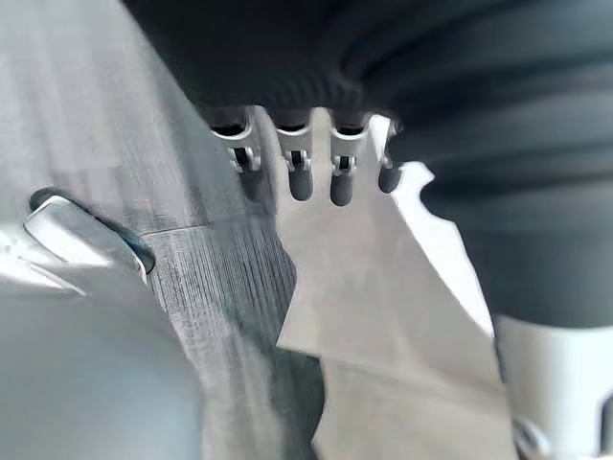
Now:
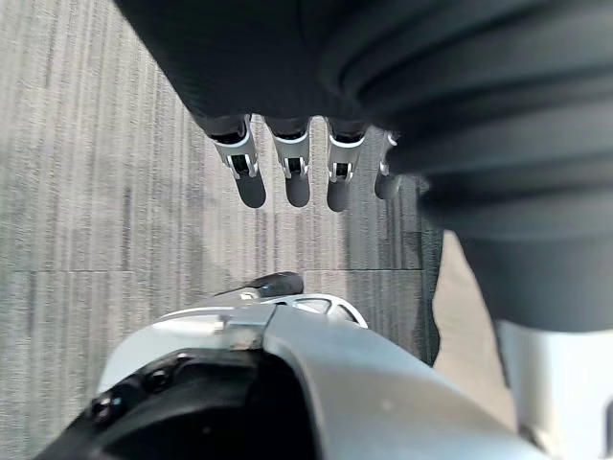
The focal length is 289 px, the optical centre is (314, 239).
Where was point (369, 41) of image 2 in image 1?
on the gripper
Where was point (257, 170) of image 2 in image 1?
moved
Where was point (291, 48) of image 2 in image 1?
on the gripper
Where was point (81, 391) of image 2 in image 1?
out of view
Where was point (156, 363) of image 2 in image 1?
out of view
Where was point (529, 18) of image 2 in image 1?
on the gripper
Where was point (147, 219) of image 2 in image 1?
out of view
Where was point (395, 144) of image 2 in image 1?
on the gripper
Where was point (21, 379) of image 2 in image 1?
out of view
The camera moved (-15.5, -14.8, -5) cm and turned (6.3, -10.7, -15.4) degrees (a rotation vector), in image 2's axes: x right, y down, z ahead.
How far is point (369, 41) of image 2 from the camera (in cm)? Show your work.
Same point in image 1: it moves with the camera, so can't triangulate
Depth by eye ≈ 5.1 cm
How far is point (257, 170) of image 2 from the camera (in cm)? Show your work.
Same point in image 1: it moved, so can't triangulate
Depth by eye ≈ 15.4 cm
